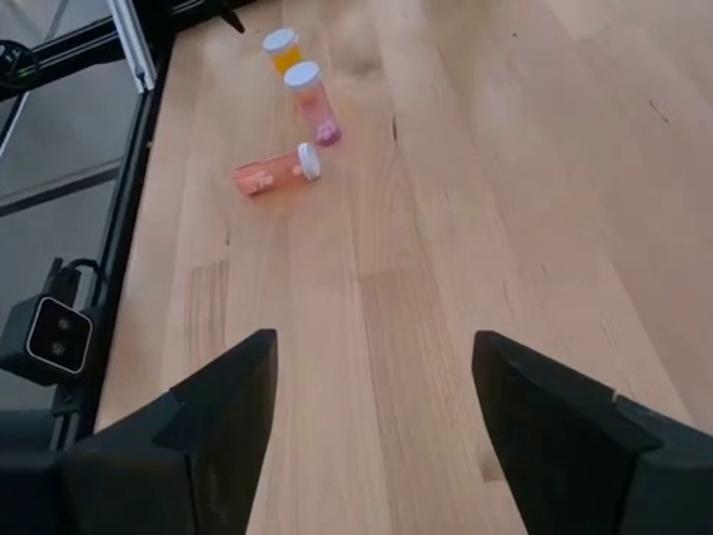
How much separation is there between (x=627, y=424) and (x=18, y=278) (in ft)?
6.931

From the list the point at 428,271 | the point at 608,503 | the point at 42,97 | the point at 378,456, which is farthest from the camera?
the point at 42,97

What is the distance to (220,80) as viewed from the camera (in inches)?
19.11

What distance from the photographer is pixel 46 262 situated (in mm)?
1734

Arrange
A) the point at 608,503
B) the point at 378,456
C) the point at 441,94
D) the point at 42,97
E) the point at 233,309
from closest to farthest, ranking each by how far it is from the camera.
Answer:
the point at 608,503 < the point at 378,456 < the point at 233,309 < the point at 441,94 < the point at 42,97

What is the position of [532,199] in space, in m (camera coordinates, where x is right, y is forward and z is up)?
(0.109, 0.303, 0.042)

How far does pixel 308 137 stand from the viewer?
39.7cm

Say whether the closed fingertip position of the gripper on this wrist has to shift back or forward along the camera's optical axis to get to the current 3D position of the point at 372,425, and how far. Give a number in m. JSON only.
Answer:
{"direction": "forward", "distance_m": 0.146}

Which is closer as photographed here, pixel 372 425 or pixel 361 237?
pixel 372 425

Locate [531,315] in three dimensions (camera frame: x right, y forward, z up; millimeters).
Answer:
(94, 264, -26)

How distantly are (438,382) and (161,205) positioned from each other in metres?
0.283

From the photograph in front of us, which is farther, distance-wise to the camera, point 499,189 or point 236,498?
point 499,189

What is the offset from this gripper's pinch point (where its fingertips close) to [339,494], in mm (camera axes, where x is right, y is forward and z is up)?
(-15, 132, -96)

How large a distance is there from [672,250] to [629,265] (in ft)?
0.076

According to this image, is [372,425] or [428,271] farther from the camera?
[428,271]

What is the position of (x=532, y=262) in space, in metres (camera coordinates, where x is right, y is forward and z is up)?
(0.101, 0.281, 0.003)

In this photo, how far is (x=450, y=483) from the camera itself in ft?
0.757

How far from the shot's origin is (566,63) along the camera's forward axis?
35.8cm

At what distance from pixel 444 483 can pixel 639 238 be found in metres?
0.169

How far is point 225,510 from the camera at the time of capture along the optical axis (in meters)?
0.068

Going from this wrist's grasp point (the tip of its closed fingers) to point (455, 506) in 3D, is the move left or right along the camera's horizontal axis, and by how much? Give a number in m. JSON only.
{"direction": "right", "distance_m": 0.040}

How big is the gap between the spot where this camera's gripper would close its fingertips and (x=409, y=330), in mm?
172

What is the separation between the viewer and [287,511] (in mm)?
244

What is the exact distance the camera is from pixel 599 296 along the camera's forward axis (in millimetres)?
259

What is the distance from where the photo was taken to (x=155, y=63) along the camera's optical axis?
1.756ft

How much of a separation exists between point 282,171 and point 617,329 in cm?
24.6

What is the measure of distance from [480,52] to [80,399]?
1.295ft
